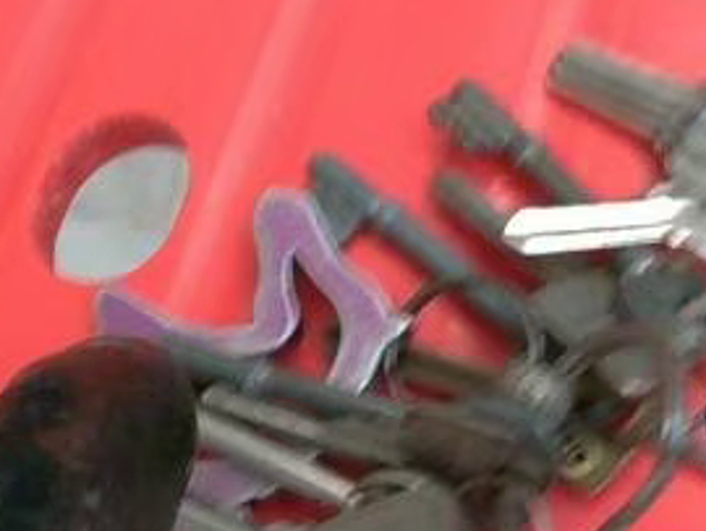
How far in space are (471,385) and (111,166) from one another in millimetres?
84

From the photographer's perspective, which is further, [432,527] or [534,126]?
[534,126]

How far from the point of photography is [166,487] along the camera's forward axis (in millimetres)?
91

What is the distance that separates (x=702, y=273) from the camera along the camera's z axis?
0.513 ft

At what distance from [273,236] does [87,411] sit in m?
0.097

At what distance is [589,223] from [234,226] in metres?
0.060

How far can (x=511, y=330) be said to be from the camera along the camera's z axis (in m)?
0.157

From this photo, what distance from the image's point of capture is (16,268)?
7.46 inches

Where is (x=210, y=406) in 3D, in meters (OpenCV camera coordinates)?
(-0.021, 0.021, 0.158)

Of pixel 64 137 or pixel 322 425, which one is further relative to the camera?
pixel 64 137

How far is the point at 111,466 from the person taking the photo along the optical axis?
0.075 meters

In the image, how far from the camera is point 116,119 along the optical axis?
201 millimetres

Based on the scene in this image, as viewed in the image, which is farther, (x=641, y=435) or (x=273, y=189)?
(x=273, y=189)

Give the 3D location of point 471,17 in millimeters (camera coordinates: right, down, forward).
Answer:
(21, -44, 193)

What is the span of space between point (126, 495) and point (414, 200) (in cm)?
10.7

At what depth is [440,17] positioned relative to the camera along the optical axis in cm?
19.5

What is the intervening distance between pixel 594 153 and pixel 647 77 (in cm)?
1.5

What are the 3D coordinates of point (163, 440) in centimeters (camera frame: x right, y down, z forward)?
(-1.6, 1.5, 9.0)

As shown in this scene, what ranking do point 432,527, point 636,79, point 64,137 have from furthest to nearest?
point 64,137
point 636,79
point 432,527

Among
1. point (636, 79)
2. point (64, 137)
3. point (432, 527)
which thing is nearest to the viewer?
point (432, 527)

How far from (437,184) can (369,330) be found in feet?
0.093

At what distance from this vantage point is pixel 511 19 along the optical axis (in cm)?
19.1

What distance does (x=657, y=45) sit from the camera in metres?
0.181
